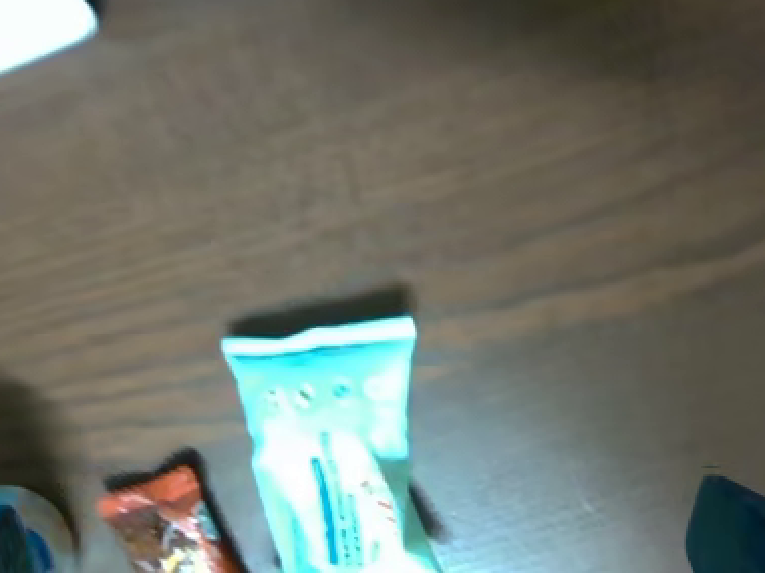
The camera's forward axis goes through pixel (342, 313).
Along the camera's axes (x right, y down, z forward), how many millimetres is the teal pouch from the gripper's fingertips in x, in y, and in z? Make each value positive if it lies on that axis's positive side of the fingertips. -8, -7, 186
